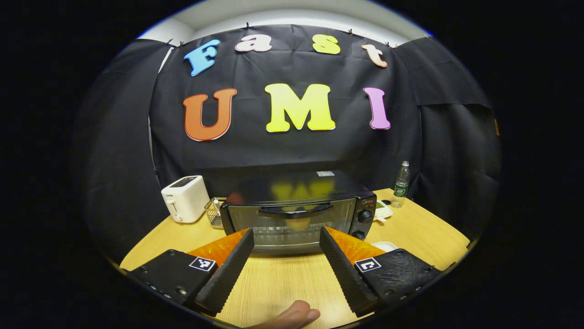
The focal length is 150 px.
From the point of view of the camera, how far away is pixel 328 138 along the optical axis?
2.159 feet

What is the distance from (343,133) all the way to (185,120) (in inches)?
31.56

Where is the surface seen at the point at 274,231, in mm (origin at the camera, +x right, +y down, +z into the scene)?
(-32, 153, 275)

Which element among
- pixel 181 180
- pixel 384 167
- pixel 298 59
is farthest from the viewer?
pixel 384 167

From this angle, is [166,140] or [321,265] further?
[166,140]

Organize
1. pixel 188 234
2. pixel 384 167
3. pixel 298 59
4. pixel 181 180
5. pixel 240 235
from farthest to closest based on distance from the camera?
pixel 384 167, pixel 298 59, pixel 181 180, pixel 188 234, pixel 240 235

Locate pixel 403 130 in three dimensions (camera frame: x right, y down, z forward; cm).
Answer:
(67.5, -24.2, 65.4)

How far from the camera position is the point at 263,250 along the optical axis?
29.2 cm

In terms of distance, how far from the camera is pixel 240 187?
1.144 ft

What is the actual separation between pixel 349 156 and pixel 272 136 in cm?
39.1

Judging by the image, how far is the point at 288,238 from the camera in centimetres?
28.5

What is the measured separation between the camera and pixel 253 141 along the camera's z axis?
62.0 cm

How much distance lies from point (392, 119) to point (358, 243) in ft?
2.894

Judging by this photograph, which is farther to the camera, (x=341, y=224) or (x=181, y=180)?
(x=181, y=180)

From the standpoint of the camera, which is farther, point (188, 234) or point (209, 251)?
point (188, 234)

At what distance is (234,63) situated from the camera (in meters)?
0.556

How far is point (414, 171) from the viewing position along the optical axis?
68.3 centimetres

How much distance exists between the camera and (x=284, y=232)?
27.9cm

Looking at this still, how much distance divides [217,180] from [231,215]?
0.444 meters

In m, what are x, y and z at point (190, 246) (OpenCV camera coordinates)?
(-0.301, 0.273, 0.296)

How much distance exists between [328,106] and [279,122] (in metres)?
0.254

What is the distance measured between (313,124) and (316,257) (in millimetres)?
591

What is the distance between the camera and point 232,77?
570 mm
